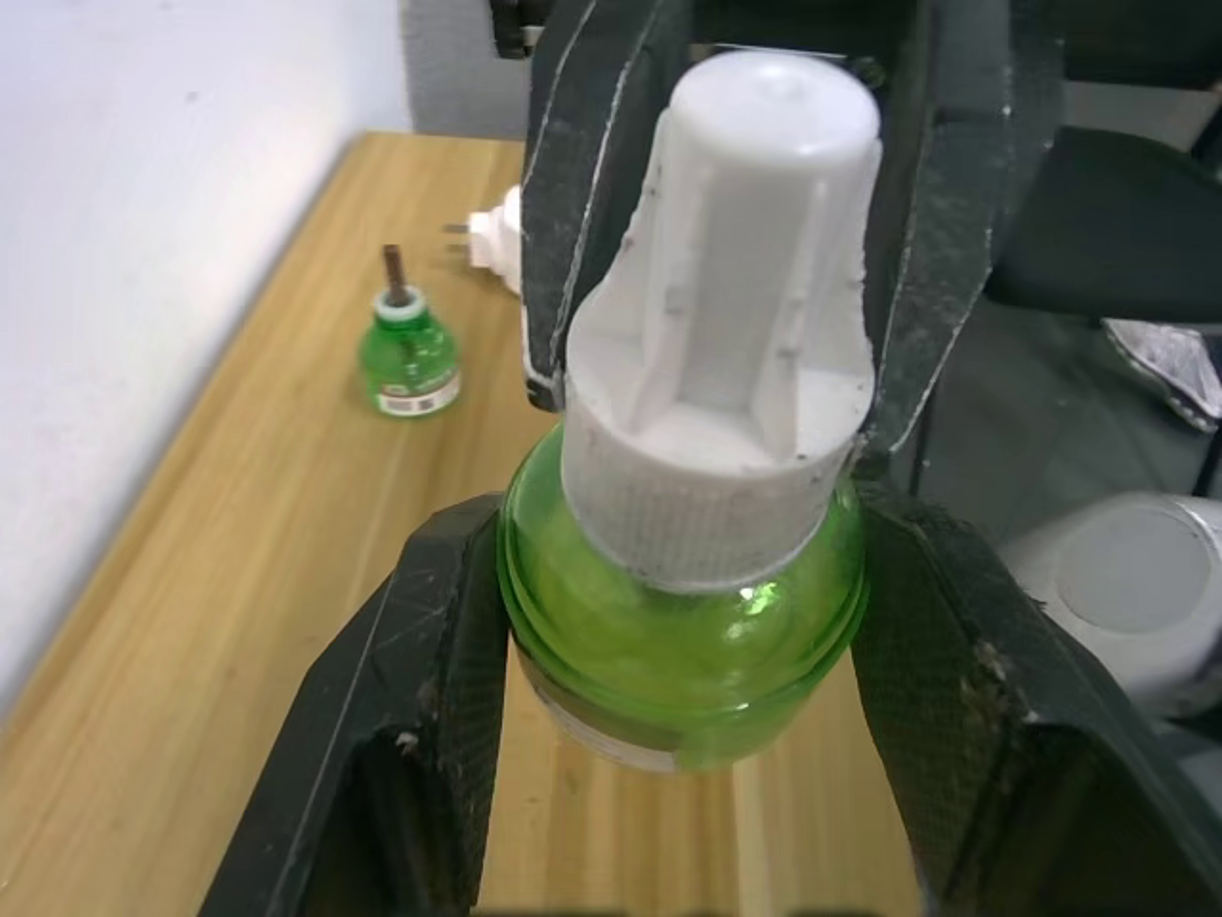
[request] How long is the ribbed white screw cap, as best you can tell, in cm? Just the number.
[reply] 4.3
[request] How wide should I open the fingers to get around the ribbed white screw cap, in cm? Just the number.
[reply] 2.3
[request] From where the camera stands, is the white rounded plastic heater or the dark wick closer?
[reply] dark wick
